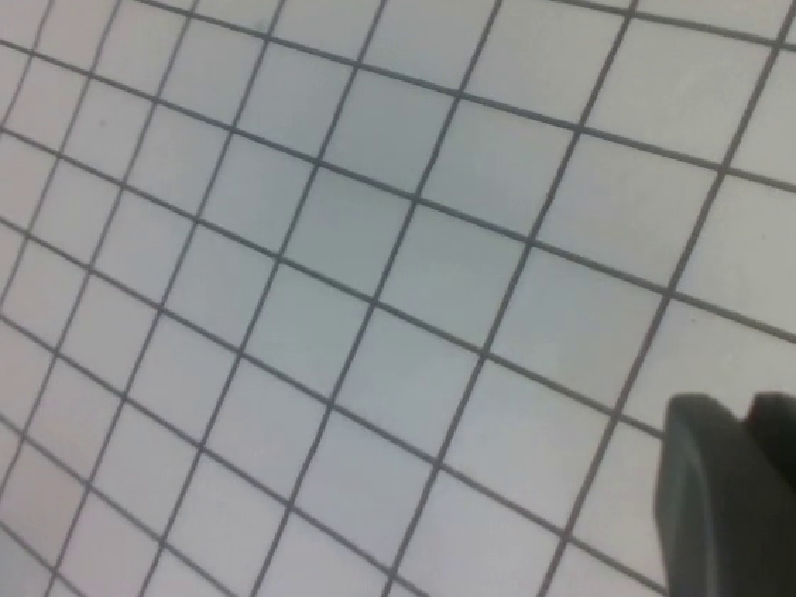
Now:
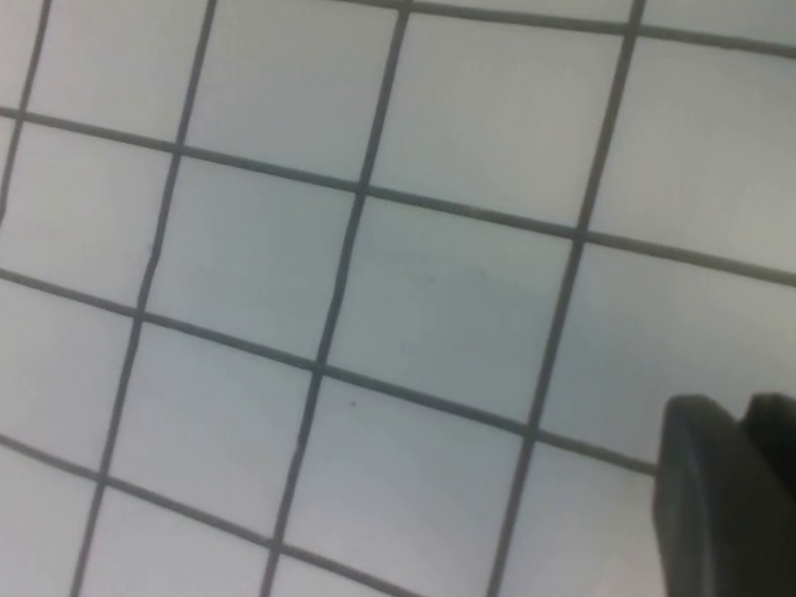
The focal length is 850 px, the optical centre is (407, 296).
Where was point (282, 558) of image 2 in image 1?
[616, 424]
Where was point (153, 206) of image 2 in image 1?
[546, 168]
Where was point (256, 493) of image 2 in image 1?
[601, 377]
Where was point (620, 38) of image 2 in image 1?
out of view
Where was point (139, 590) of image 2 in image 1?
[498, 435]
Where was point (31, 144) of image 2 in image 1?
[457, 116]
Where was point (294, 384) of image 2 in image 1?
[642, 303]
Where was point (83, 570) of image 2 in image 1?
[456, 417]
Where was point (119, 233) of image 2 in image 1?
[517, 184]
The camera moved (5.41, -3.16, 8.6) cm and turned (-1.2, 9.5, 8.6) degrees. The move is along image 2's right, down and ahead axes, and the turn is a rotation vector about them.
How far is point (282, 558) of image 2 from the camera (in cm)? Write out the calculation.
Match in image 1: (616, 424)
Lens distortion: small
Corrected for the turn = (616, 424) rotated by (1.2, -9.5, -8.6) degrees = (486, 381)
Parallax in x = 486 − 282 = 204 px
Pixels from centre = 486 − 407 = 79 px
Depth = (focal length × move right − pixels from centre × move ahead) / parallax = (850 × 5.41 − 79 × 8.6) / 204 = (4598.5 − 679.4) / 204 = 3919.1 / 204 = 19.2 cm
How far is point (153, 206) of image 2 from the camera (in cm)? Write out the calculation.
Match in image 1: (546, 168)
Lens distortion: small
Corrected for the turn = (546, 168) rotated by (1.2, -9.5, -8.6) degrees = (383, 143)
Parallax in x = 383 − 153 = 230 px
Pixels from centre = 383 − 407 = -24 px
Depth = (focal length × move right − pixels from centre × move ahead) / parallax = (850 × 5.41 − (-24) × 8.6) / 230 = (4598.5 − (-206.4)) / 230 = 4804.9 / 230 = 20.9 cm
